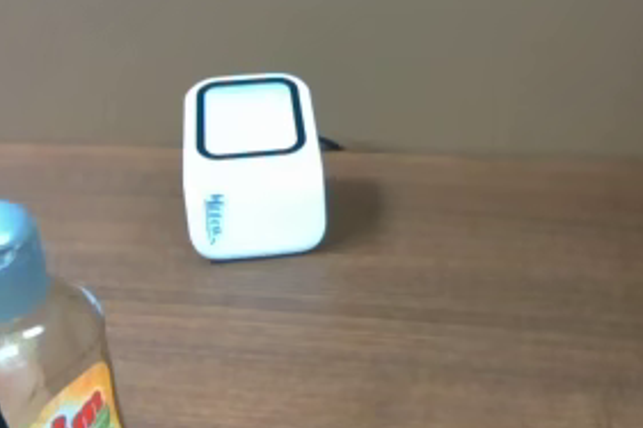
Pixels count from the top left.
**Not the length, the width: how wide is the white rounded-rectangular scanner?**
Approximately 88 mm.

